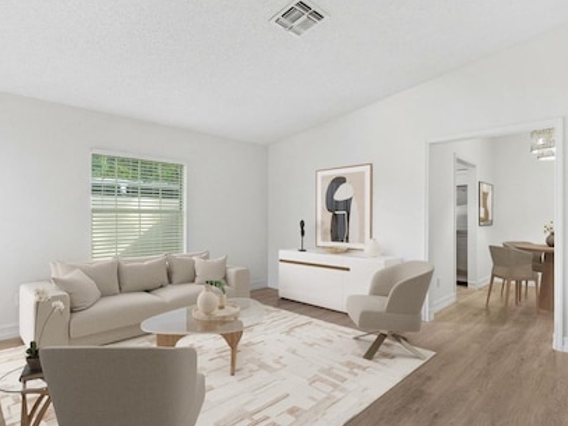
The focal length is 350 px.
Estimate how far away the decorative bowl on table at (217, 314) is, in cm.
279.9
